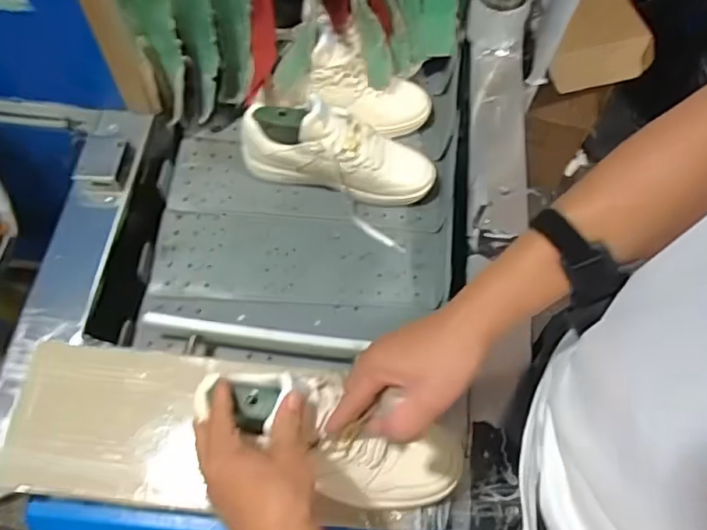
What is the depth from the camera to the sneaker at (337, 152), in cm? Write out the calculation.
Edge pixels: (240, 129), (436, 171)
Real size across the view ≈ 26.7 cm
Size in the image = √((436 - 240)² + (171 - 129)²) = 200 px
Focal length ≈ 580 px
Distance = focal length × real size / size in the image = 580 × 26.7 / 200 = 77.4 cm
